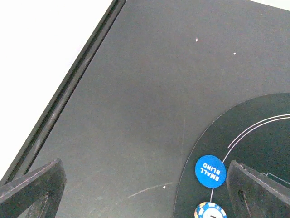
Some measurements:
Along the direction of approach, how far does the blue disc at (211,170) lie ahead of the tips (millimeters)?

136 mm

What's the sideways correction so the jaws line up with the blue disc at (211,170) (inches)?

3.9 in right

